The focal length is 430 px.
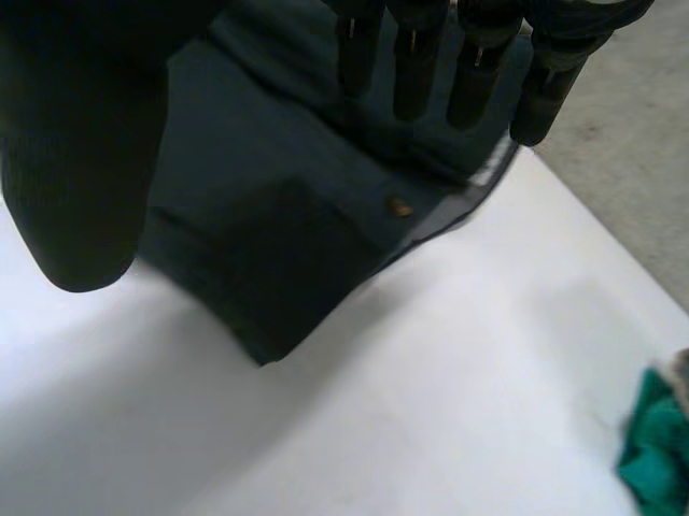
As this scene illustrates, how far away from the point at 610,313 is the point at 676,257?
23.1 cm

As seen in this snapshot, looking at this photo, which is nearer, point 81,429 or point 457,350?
point 81,429

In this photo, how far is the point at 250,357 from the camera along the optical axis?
7.58 inches

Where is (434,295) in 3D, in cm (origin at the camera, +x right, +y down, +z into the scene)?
(6.4, 2.8, 29.0)

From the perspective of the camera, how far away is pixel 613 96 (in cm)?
56.5

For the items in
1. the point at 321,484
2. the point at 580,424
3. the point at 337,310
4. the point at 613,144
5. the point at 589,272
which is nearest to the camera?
the point at 321,484

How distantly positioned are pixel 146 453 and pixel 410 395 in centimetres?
13.2

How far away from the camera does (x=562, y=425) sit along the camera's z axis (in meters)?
0.280

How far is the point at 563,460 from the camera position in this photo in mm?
260

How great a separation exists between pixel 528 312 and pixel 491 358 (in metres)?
0.082

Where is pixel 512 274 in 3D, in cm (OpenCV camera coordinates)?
(14.9, 1.7, 36.6)

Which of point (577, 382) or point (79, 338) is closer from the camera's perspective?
point (79, 338)

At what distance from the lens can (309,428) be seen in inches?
7.38

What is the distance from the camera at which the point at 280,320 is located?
20.7cm

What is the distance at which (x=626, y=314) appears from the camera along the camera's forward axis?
1.482ft

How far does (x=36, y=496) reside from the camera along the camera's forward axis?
0.130 meters

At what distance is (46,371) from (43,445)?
0.026 metres

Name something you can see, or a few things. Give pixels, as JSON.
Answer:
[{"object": "garment", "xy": [270, 183]}]
